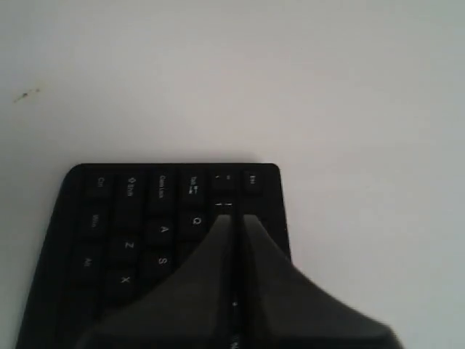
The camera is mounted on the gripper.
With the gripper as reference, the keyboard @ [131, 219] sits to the left.
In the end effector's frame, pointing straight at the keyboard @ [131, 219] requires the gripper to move down.
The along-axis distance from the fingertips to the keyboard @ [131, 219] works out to 8.6 centimetres.
